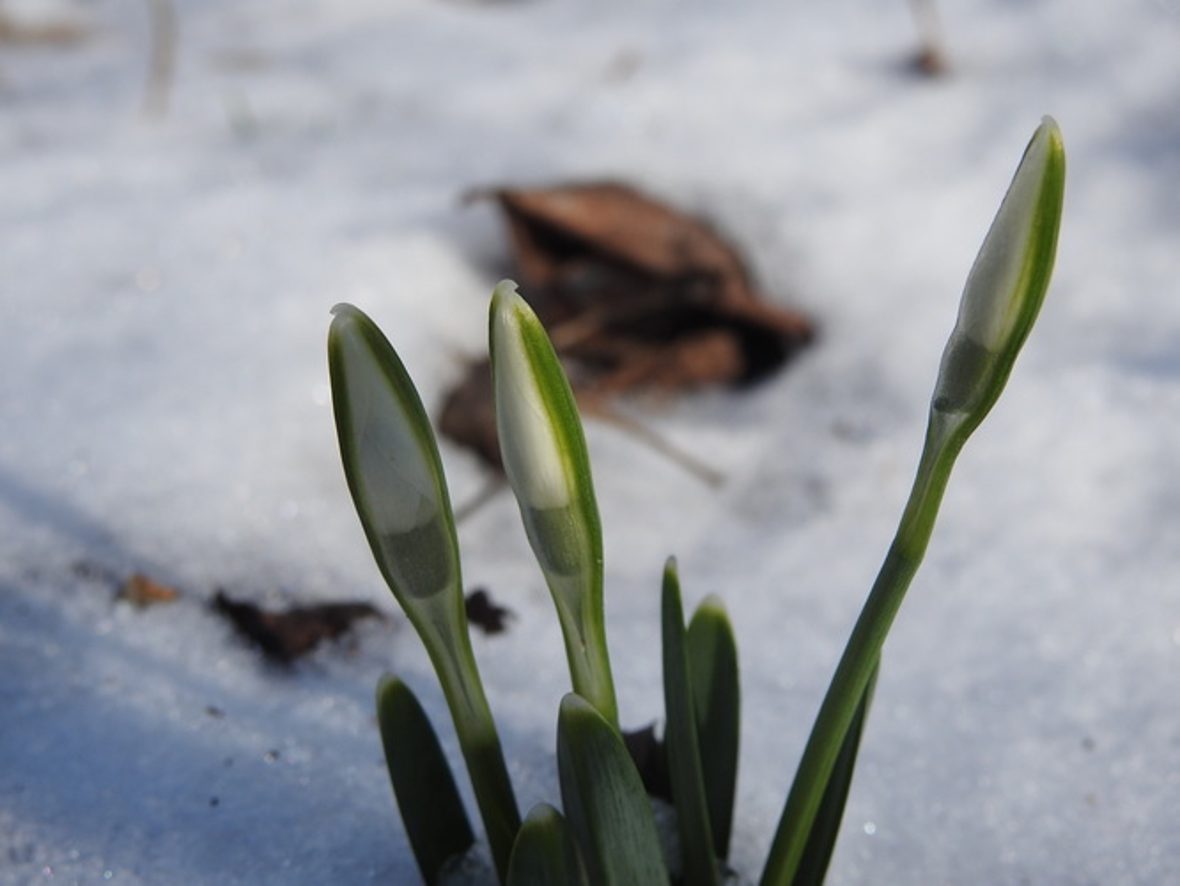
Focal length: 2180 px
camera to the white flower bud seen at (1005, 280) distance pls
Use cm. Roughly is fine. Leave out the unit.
16

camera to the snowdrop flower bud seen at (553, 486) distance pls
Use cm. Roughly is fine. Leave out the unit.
17

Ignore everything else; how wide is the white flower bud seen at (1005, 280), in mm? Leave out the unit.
6

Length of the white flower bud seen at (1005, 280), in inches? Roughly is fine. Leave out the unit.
1

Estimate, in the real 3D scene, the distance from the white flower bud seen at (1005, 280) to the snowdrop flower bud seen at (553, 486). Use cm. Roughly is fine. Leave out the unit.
4

